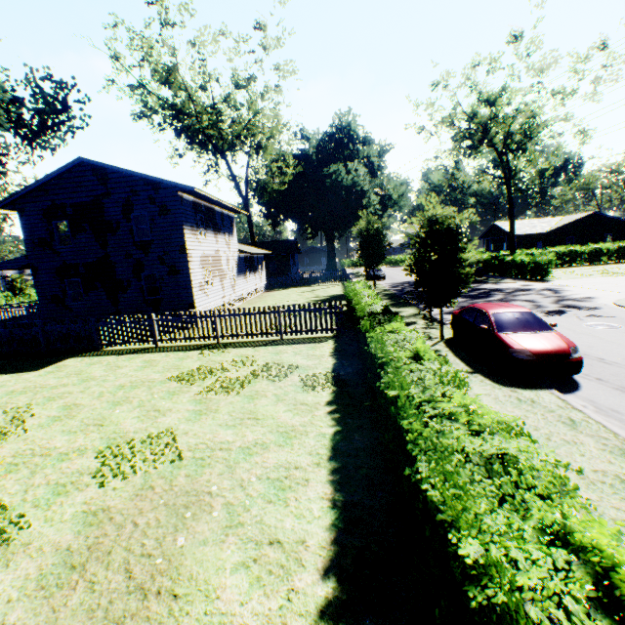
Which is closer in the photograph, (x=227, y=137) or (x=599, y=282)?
(x=599, y=282)

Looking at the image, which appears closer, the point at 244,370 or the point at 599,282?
the point at 244,370

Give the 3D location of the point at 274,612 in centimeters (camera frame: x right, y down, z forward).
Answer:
(-41, 325, 339)

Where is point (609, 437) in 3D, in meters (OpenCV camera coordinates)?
(5.39, 2.26, 5.67)

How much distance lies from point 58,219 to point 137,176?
5.71m

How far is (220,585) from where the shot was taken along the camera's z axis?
3723 mm

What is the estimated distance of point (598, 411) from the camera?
672 cm

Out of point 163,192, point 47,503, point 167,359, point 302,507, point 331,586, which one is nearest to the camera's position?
point 331,586

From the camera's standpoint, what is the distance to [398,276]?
43562 mm

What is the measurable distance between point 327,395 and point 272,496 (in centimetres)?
367

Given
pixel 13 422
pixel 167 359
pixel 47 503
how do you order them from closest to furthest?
pixel 47 503 → pixel 13 422 → pixel 167 359

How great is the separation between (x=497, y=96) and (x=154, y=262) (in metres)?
33.8

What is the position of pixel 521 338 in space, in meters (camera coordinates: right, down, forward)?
(5.80, 0.72, 8.66)

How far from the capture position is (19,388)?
11.1 metres

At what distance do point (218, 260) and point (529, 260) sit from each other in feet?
89.2

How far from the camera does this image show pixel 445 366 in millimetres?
5094

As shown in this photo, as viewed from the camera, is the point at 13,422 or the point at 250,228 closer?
the point at 13,422

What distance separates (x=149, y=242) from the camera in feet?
61.3

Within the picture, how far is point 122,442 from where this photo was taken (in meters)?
7.01

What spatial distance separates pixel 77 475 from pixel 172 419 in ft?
7.13

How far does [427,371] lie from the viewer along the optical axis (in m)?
5.50

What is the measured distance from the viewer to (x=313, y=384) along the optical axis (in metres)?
9.35

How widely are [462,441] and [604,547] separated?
4.30 feet
